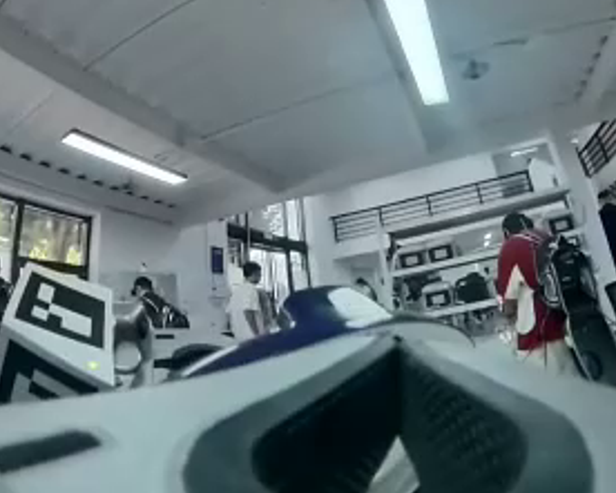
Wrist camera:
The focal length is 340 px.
From the look of it, pixel <152, 226> is 4.65 meters from the camera.
In this image, the depth of pixel <150, 246> is roughly 4.62 meters.
Looking through the camera, pixel <150, 74> is about 2.22 meters away.
Pixel <213, 172> has a depth from the camera of 3.88 meters.
The camera sees pixel <550, 349> at a depth of 1.47 meters.
